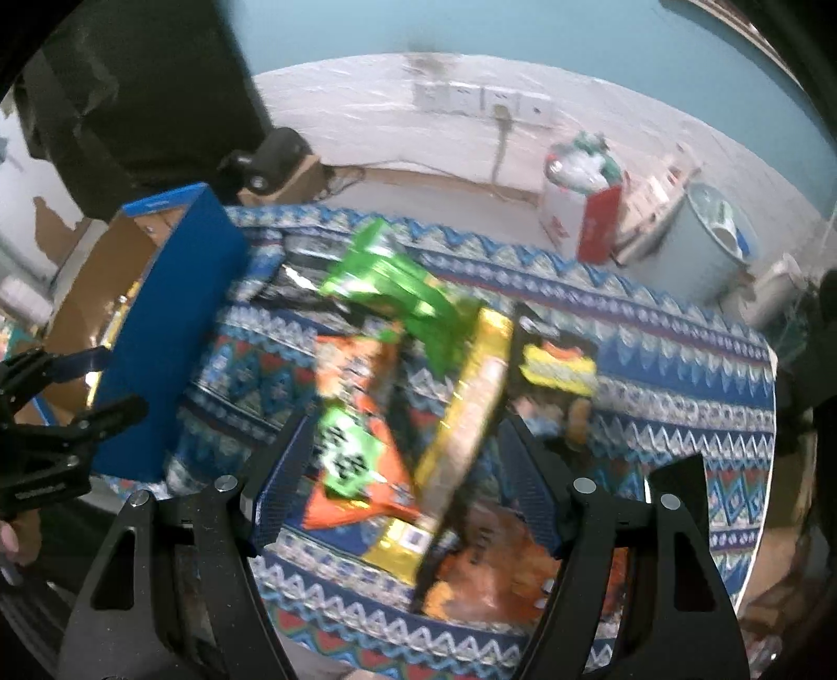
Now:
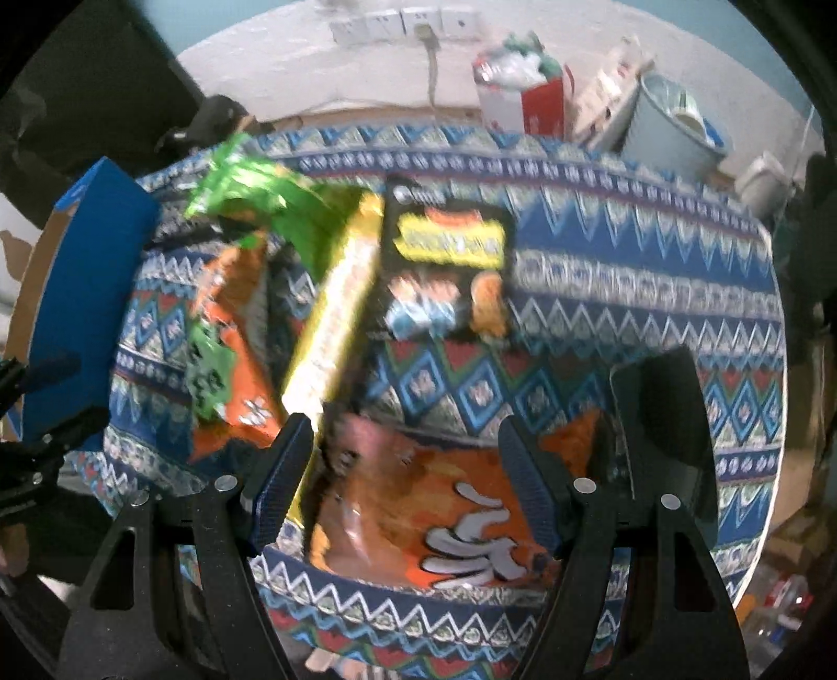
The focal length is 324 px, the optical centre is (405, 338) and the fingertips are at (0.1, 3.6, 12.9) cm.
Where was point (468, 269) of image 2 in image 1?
[570, 395]
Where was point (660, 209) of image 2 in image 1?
[698, 345]
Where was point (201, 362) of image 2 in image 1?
[345, 445]
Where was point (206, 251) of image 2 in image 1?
[318, 321]
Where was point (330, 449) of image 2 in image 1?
[465, 524]
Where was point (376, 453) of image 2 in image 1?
[504, 530]
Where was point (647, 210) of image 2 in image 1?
[689, 346]
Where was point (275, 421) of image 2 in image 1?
[416, 502]
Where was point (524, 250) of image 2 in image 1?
[599, 375]
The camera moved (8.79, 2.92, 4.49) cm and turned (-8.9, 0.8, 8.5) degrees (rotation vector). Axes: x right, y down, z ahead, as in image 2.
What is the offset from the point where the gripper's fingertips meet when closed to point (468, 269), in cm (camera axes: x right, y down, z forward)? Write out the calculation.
In image 1: (570, 395)
Lens distortion: too large to triangulate
Depth ≈ 17.8 cm
Right of the camera ≈ 3.6 cm
Down from the camera ≈ -3.9 cm
From the fingertips = (right, down, depth) − fingertips = (3.6, -3.9, 17.8) − (0.1, 3.6, 12.9) = (3.5, -7.5, 4.9) cm
Between the fingers? no
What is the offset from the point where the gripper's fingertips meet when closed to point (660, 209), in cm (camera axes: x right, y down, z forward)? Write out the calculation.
In image 1: (698, 345)
Lens distortion: too large to triangulate
Depth ≈ 17.7 cm
Right of the camera ≈ 19.9 cm
Down from the camera ≈ -10.1 cm
From the fingertips = (right, down, depth) − fingertips = (19.9, -10.1, 17.7) − (0.1, 3.6, 12.9) = (19.8, -13.7, 4.8) cm
Between the fingers? no
